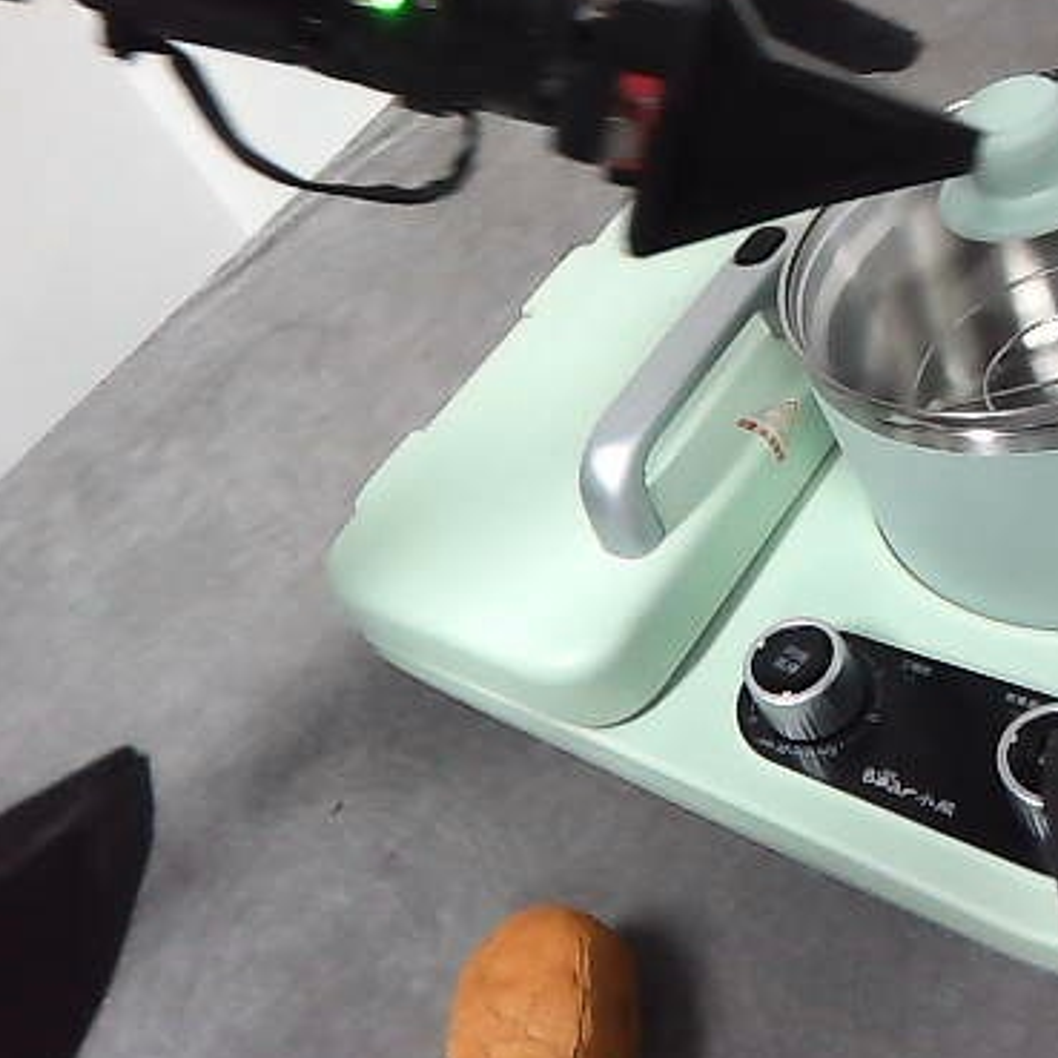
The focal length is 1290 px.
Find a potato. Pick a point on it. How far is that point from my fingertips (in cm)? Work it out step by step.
Where the fingertips would meet: pixel (606, 785), depth ≈ 12.3 cm
Potato: pixel (543, 1036), depth ≈ 38.2 cm
Ahead = object depth - fingertip depth = 38.2 - 12.3 = 25.9 cm
Right of the fingertips ≈ -1.7 cm
Down from the fingertips ≈ 13.6 cm
Distance = √(ahead² + right² + down²) = √(25.9² + (-1.7)² + 13.6²) = 29.3 cm
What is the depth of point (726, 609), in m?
0.451
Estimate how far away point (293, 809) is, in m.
0.558
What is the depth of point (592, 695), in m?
0.429
